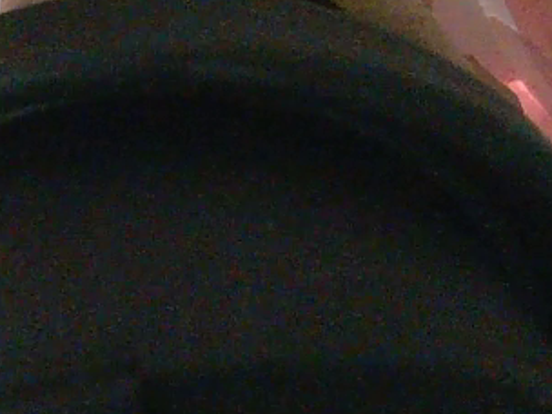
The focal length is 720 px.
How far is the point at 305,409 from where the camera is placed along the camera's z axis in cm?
4.9

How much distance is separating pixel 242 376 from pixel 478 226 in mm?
32

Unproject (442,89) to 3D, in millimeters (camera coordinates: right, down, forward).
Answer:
(13, -9, 58)

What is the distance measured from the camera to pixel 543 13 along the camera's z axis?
0.561 ft

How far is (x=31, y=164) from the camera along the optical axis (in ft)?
0.19

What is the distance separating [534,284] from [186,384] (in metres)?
0.04

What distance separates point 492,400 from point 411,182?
0.02 m

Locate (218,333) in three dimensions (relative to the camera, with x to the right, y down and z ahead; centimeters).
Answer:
(-0.4, 0.8, 4.8)

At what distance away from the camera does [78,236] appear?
52 millimetres

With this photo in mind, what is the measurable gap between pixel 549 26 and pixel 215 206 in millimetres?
142

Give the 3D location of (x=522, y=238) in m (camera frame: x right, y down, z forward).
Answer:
(0.022, 0.003, 0.070)

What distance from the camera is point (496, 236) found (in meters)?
0.07

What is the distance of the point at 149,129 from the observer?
0.194ft

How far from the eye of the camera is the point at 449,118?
2.33 inches

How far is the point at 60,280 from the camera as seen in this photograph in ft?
0.16

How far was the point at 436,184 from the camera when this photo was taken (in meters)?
0.07

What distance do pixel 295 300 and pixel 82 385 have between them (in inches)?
0.61
